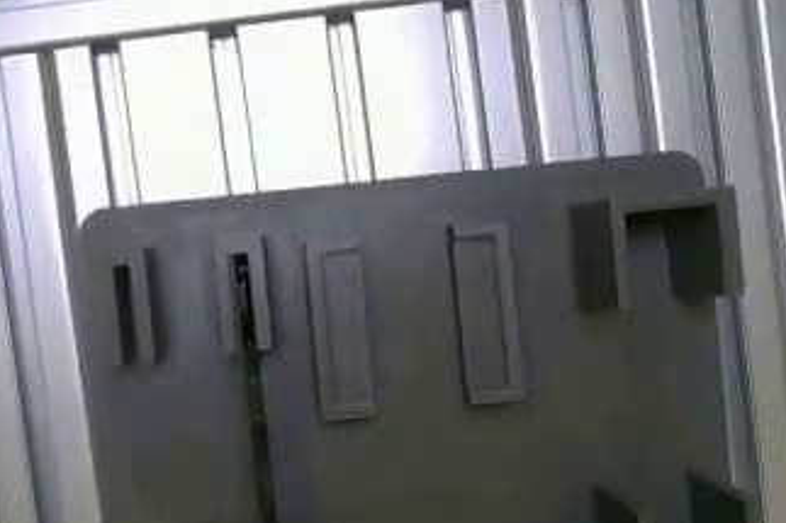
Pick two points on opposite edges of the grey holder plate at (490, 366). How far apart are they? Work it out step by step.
Physical size: about 20.9 cm
Edge pixels: (95, 445), (720, 381)
Size in pixels = sqrt((720 - 95)^2 + (445 - 381)^2) = 628 px
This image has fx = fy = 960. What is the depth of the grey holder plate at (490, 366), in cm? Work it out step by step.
Depth = focal length * physical size / size in pixels = 960 * 20.9 / 628 = 31.9 cm
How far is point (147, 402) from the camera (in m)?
0.315
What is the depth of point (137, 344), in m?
0.295
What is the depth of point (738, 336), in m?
0.329
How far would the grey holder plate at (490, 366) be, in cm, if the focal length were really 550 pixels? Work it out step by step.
Depth = focal length * physical size / size in pixels = 550 * 20.9 / 628 = 18.3 cm
